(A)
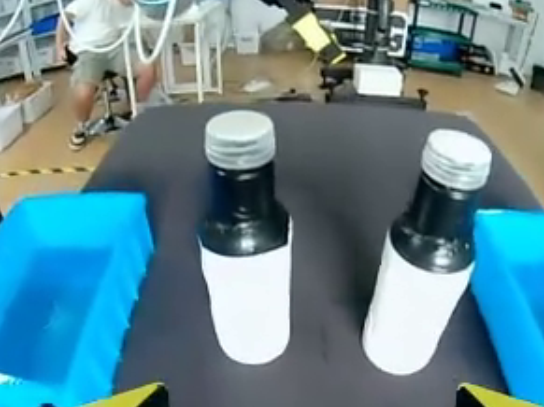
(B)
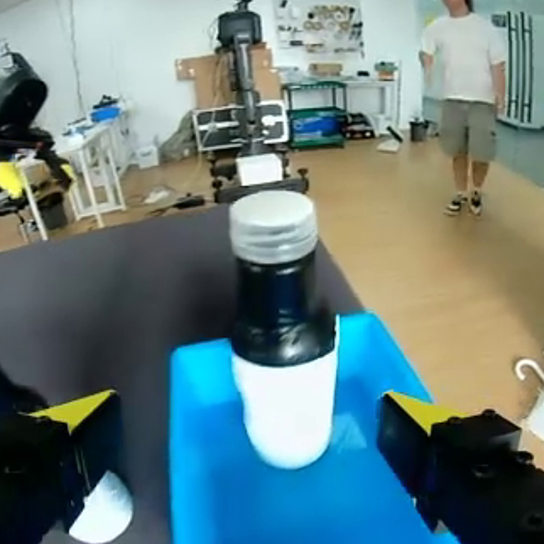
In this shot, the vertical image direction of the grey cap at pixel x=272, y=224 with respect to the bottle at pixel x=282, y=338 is up.
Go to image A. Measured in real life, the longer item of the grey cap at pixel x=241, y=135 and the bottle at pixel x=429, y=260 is the bottle.
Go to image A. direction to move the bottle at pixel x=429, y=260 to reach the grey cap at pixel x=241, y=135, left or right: left
